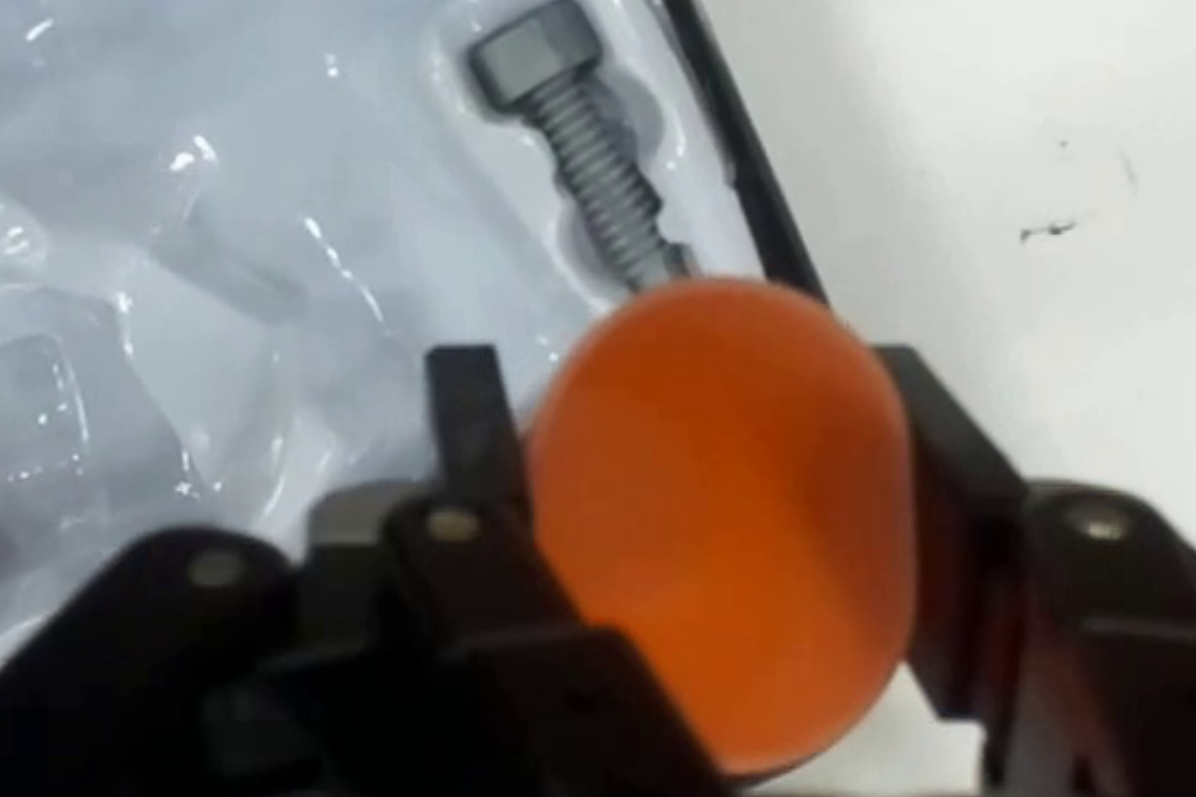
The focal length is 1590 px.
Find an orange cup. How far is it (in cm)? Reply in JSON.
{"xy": [719, 533], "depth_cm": 15.3}
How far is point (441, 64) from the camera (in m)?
0.259
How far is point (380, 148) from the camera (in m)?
0.290
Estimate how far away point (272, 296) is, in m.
0.286
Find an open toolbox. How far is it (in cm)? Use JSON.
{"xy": [135, 100], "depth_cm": 29.6}
